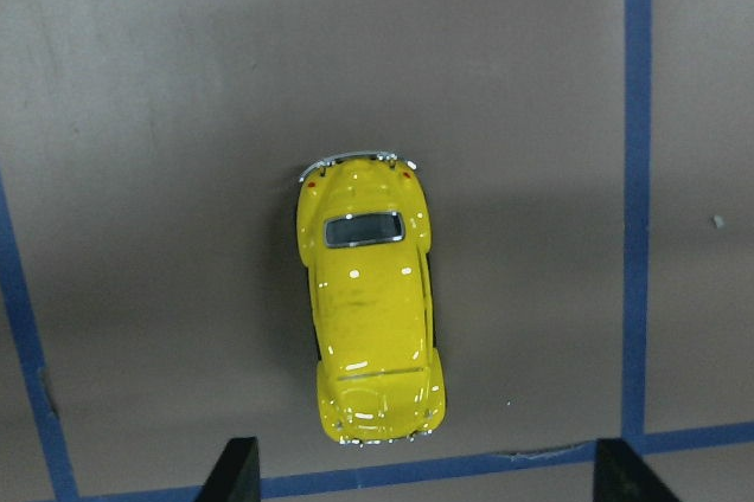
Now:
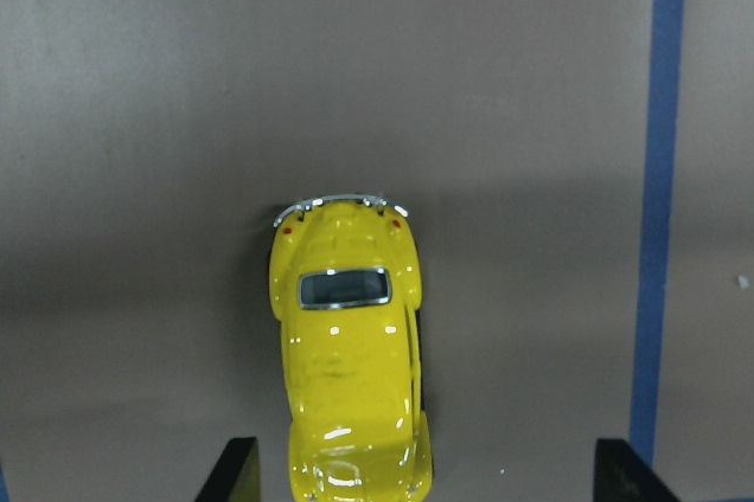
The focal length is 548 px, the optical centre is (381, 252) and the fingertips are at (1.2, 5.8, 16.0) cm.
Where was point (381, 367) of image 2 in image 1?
[398, 296]
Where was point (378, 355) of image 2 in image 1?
[395, 285]
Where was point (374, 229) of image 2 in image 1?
[387, 180]
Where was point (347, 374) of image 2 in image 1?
[368, 303]
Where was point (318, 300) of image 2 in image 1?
[341, 241]
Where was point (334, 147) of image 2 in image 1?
[351, 110]
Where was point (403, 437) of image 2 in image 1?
[419, 366]
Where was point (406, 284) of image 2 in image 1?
[417, 229]
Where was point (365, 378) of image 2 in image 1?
[385, 306]
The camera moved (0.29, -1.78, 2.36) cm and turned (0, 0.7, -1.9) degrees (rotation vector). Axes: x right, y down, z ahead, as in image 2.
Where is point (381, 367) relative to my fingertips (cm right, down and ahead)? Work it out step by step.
In image 1: (398, 296)
Lens distortion: small
With the camera's turn undone = (398, 296) rotated by (0, -0.7, 1.9) degrees = (390, 296)
Parallax in y = 296 − 367 = -71 px
Pixels from centre = 296 − 252 = 44 px
Depth = (focal length × move down − pixels from centre × move ahead) / parallax = (548 × (-1.78) − 44 × 2.36) / (-71) = (-975.44 − 103.84) / (-71) = -1079.28 / (-71) = 15.2 cm
Right of the camera = (x − centre x) × depth / focal length = (381 − 381) × 15.2 / 548 = 0.0 cm
Down from the camera = (y − centre y) × depth / focal length = (367 − 252) × 15.2 / 548 = 3.2 cm
Offset = (right, down, depth) − fingertips = (0.0, 3.2, 15.2) − (1.2, 5.8, 16.0) = (-1.2, -2.6, -0.8) cm
Between the fingers? no
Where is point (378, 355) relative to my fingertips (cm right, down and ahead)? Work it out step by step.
In image 1: (395, 285)
Lens distortion: small
With the camera's turn undone = (395, 285) rotated by (0, -0.7, 1.9) degrees = (387, 285)
Parallax in y = 285 − 355 = -70 px
Pixels from centre = 285 − 252 = 33 px
Depth = (focal length × move down − pixels from centre × move ahead) / parallax = (548 × (-1.78) − 33 × 2.36) / (-70) = (-975.44 − 77.88) / (-70) = -1053.32 / (-70) = 15.0 cm
Right of the camera = (x − centre x) × depth / focal length = (378 − 381) × 15.0 / 548 = -0.1 cm
Down from the camera = (y − centre y) × depth / focal length = (355 − 252) × 15.0 / 548 = 2.8 cm
Offset = (right, down, depth) − fingertips = (-0.1, 2.8, 15.0) − (1.2, 5.8, 16.0) = (-1.3, -3.0, -1.0) cm
Between the fingers? no
